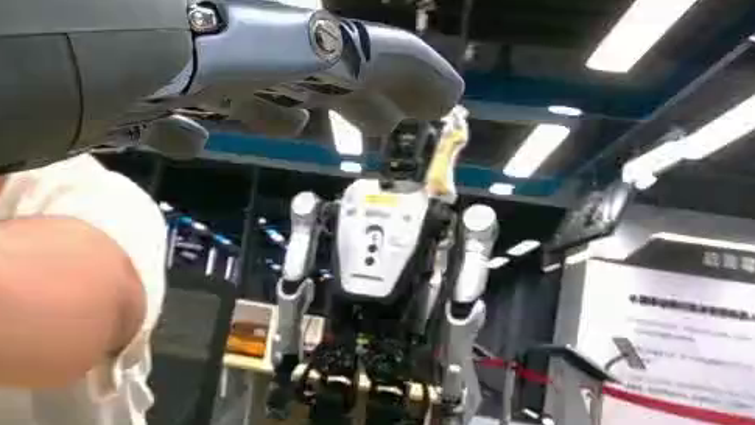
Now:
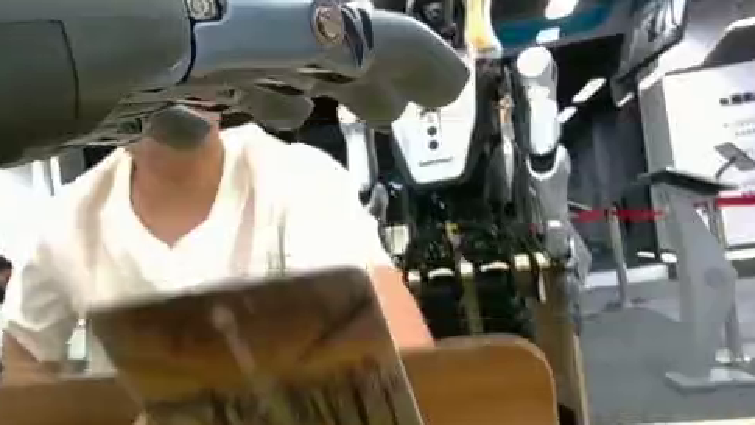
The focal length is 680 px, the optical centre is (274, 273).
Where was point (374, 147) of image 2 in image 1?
[316, 245]
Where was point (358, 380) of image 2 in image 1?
out of view
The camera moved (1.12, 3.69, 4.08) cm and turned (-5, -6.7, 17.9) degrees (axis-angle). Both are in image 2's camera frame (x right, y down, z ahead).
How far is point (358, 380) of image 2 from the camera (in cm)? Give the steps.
In image 1: out of view, so can't triangulate
Depth ≈ 11.9 cm
